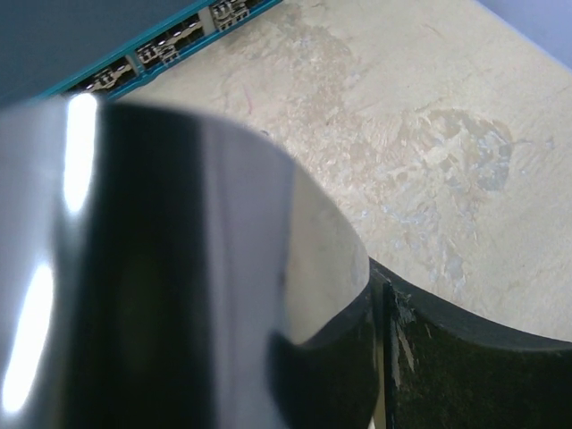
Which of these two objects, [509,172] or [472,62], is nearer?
[509,172]

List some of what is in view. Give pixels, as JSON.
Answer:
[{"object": "shiny metal cylinder", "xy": [147, 268]}]

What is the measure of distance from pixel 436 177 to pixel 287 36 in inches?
6.72

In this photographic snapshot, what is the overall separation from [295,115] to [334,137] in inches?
1.41

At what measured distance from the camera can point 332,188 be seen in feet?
0.932

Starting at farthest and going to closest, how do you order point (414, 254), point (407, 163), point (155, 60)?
point (155, 60), point (407, 163), point (414, 254)

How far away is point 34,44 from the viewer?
0.290m

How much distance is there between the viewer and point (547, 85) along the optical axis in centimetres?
30.2

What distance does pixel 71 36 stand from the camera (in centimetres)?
29.0

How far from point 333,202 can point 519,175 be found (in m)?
0.132

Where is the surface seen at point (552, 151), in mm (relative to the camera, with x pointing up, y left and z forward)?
(45, -190, 285)

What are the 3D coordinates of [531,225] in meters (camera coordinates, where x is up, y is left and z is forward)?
(-0.008, -0.165, 0.269)

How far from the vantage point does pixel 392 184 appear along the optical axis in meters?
0.284

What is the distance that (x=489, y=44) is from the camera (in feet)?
1.039

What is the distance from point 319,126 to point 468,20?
155 millimetres

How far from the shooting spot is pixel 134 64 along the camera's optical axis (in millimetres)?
305

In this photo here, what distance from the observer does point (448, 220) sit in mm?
273
